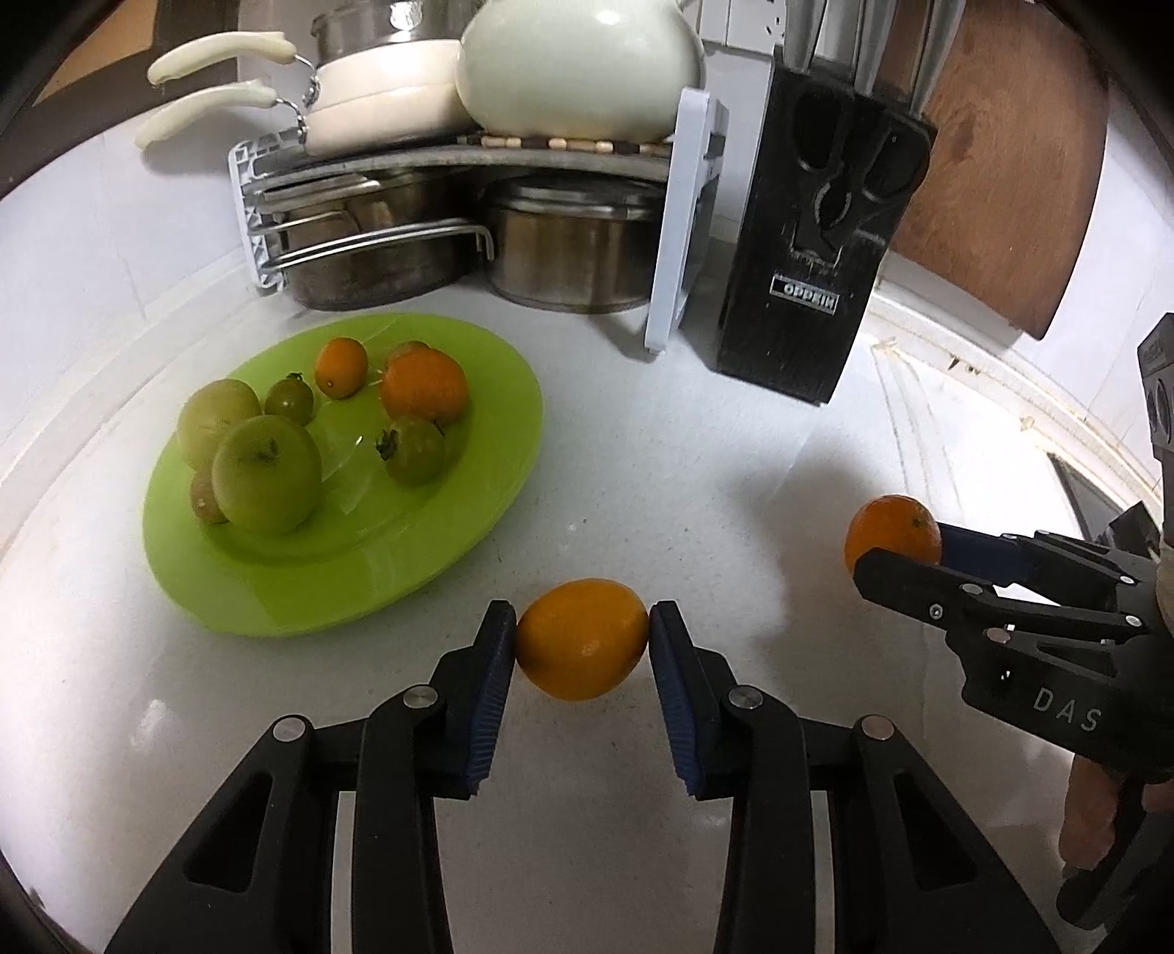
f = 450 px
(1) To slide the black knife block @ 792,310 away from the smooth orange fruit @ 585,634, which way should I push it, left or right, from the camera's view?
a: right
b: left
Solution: a: right
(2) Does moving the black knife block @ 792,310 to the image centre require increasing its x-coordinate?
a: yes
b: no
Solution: b: no
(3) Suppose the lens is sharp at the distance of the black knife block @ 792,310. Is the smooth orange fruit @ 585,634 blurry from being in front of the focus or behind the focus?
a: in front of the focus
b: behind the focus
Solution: a: in front of the focus
